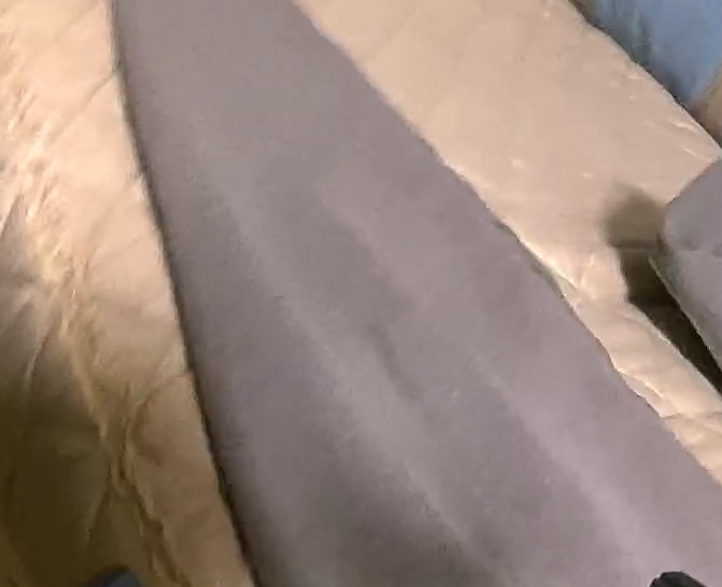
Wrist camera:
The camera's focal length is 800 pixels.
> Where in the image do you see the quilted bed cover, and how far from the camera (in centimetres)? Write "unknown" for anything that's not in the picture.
x=29, y=261, 25.4 cm
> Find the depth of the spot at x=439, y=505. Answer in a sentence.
That's 20.9 cm.
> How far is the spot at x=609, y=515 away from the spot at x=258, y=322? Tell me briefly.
Somewhere around 12.0 cm.
